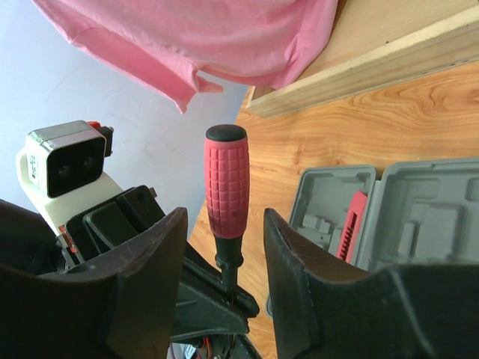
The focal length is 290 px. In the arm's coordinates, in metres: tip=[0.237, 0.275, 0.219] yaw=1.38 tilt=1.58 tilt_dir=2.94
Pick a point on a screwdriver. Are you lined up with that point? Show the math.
Screwdriver: at (227, 156)
Going straight down, the gripper lands at: (224, 215)
Offset right in the image ≈ 0.028 m
Offset up in the image ≈ 0.008 m
Image right, in the arm's axes = (cos(yaw), sin(yaw)) = (cos(1.38), sin(1.38)) = (0.190, 0.982)
Image up, in the arm's axes = (-sin(yaw), cos(yaw)) = (-0.982, 0.190)
Move = offset right * image right + offset up * image up = 0.028 * (0.190, 0.982) + 0.008 * (-0.982, 0.190) = (-0.003, 0.029) m
Target = tip + move = (0.237, 0.275) + (-0.003, 0.029) = (0.234, 0.304) m
Length of the move = sqrt((-0.003)^2 + 0.029^2) = 0.029 m
Lined up (within 0.02 m)? 0.029 >= 0.02, so no
